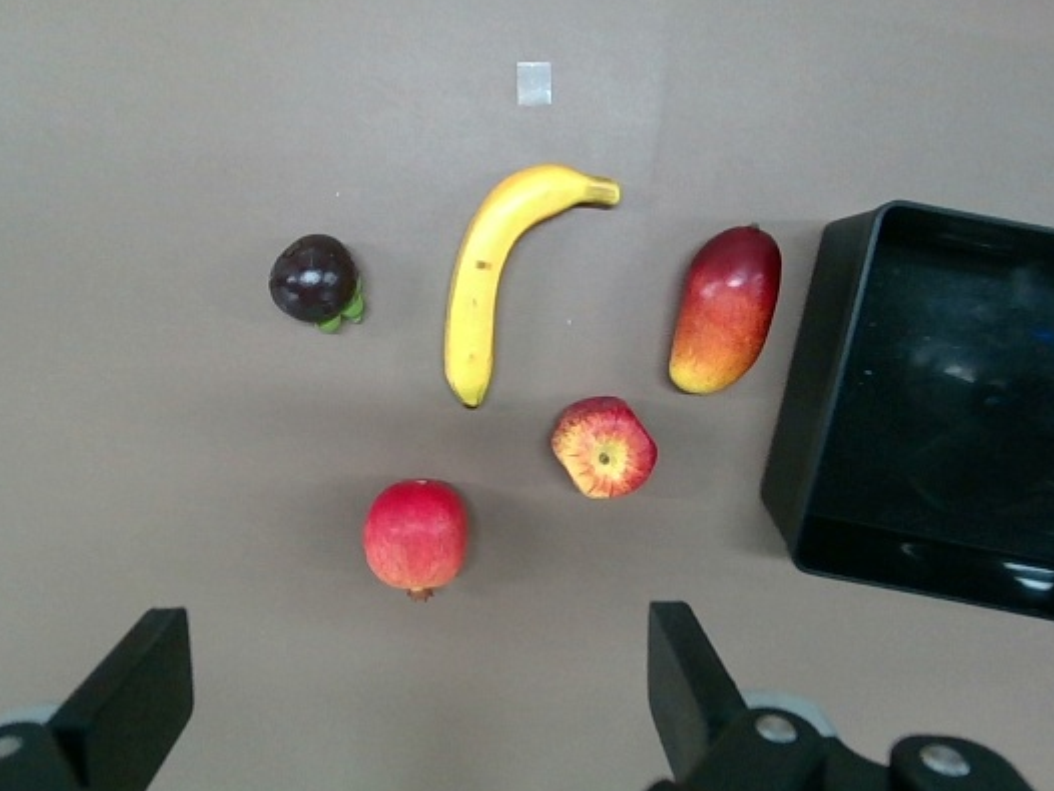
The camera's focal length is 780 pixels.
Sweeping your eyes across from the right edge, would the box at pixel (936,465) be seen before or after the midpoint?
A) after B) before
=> B) before
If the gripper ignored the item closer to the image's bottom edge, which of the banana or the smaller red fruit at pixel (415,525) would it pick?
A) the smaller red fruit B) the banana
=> B) the banana
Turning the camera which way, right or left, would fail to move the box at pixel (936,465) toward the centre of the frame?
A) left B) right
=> A) left
